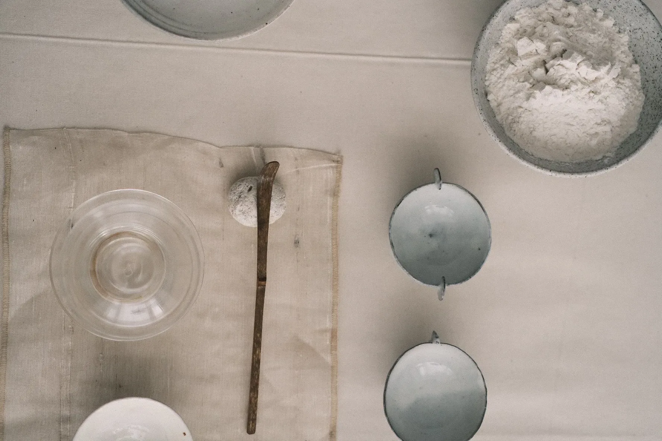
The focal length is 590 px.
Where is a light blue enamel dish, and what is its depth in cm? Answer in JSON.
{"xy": [440, 235], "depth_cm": 44.4}
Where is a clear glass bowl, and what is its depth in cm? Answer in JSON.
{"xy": [127, 265], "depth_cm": 42.5}
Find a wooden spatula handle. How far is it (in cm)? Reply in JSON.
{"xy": [260, 284], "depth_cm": 43.3}
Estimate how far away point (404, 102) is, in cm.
45.9
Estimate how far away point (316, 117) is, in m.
0.455
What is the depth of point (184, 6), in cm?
41.6
